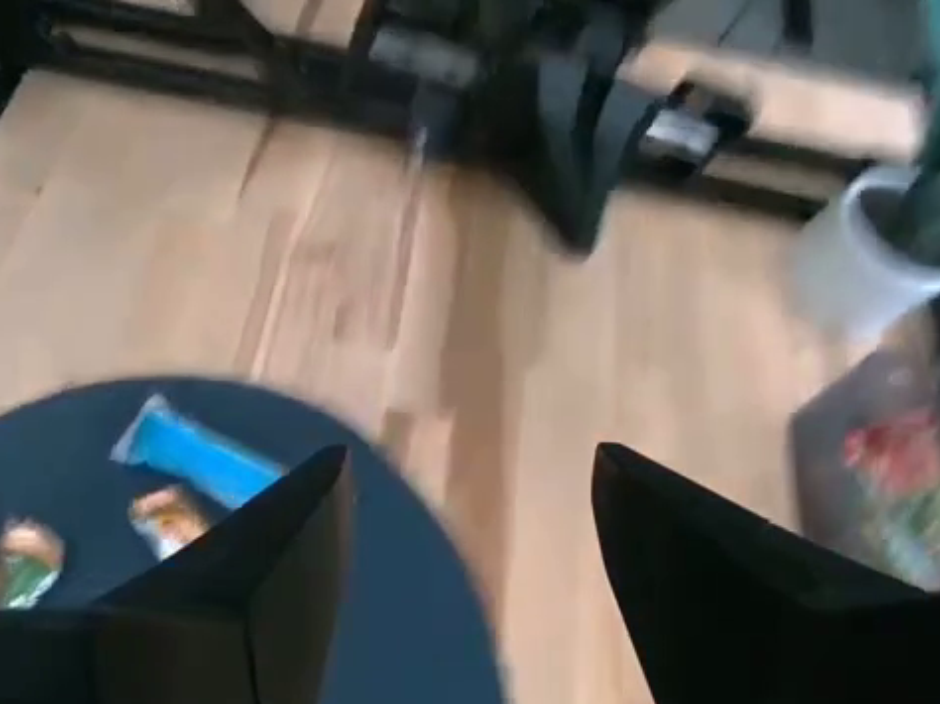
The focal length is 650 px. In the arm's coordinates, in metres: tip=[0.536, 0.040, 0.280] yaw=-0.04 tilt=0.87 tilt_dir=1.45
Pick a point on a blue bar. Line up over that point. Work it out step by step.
Blue bar: pixel (207, 457)
Spot straight below the gripper: (377, 637)
Error right in the image ≈ -0.101 m
Error up in the image ≈ 0.092 m
Image right, in the arm's axes = (cos(yaw), sin(yaw)) = (cos(-0.04), sin(-0.04)) = (0.999, -0.040)
Image up, in the arm's axes = (-sin(yaw), cos(yaw)) = (0.040, 0.999)
Move = error right * image right + error up * image up = -0.101 * (0.999, -0.040) + 0.092 * (0.040, 0.999) = (-0.097, 0.096) m
Target = tip + move = (0.536, 0.040) + (-0.097, 0.096) = (0.439, 0.136) m
Length of the move = sqrt((-0.097)^2 + 0.096^2) = 0.136 m
Lined up before the move (within 0.02 m)? 0.136 >= 0.02, so no
